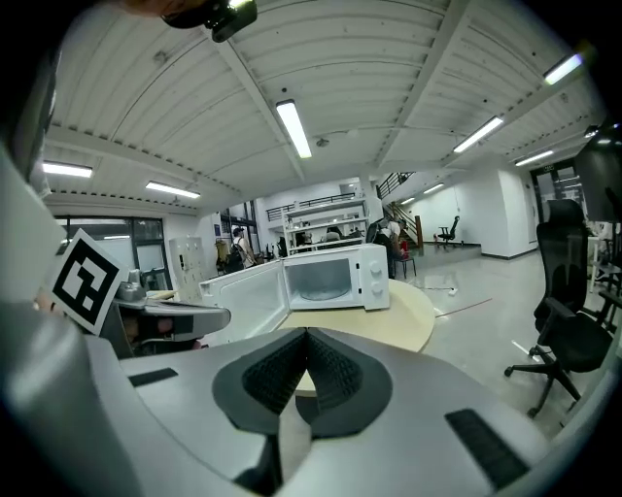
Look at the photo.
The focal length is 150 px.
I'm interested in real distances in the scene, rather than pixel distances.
The estimated distance from point (248, 132) to point (294, 273) is 2.36 m.
A straight line from point (271, 316) to point (199, 243) would be 4.79 m long.
Straight-line distance, point (436, 298) to point (277, 301): 2.48 m.
The distance between the camera and point (204, 171) comes out to 2.39 m.
Point (248, 132) lies at roughly 1.76 m from the camera.
The estimated depth of point (271, 316) from the camera is 0.52 m.
In this image, the depth of point (436, 298) is roughly 1.79 m.
